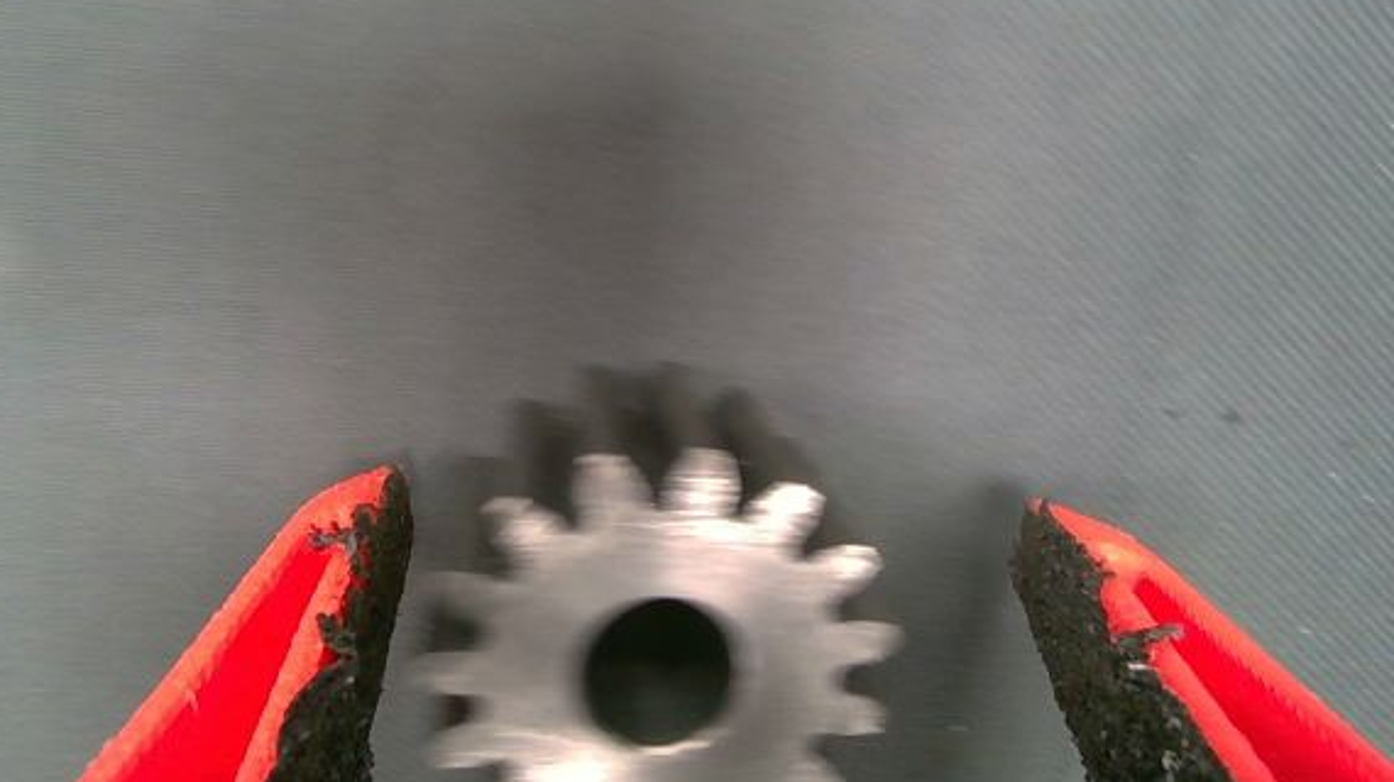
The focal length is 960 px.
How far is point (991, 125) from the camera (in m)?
0.10
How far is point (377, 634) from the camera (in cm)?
8.4
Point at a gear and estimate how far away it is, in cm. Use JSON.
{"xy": [637, 551], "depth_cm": 7.8}
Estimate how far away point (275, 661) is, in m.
0.07
